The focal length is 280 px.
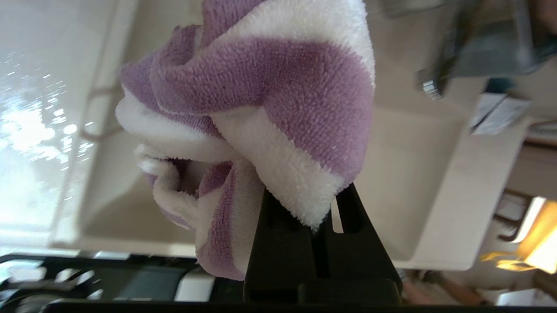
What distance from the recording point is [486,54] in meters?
0.41

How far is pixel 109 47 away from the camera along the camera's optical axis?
0.27 metres

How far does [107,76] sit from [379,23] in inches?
13.94

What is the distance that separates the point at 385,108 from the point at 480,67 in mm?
177

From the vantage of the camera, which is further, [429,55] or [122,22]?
[429,55]

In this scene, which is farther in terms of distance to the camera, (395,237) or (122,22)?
(395,237)

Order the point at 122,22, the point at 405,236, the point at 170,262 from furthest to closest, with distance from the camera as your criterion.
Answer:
the point at 405,236, the point at 170,262, the point at 122,22

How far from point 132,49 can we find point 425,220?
598mm

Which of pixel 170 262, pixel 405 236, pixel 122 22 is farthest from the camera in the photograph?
pixel 405 236

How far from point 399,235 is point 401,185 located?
0.11 metres

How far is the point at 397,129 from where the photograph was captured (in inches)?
23.25

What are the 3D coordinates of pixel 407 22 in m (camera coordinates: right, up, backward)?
(0.193, 0.207, -0.420)

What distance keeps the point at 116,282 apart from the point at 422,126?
599 millimetres

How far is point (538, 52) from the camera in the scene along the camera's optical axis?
14.82 inches

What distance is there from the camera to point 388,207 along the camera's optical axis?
611 mm

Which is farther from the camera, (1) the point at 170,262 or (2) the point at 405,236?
(2) the point at 405,236

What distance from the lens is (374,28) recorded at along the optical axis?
1.316 feet

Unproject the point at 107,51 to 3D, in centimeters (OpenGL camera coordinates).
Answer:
(-16.7, 10.6, -27.3)

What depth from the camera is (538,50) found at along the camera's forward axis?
0.38 metres

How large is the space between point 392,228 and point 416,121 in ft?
0.76

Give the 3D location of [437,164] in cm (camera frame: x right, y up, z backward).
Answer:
(32.6, -0.9, -57.8)

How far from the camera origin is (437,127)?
58.0 centimetres

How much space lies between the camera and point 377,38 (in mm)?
408
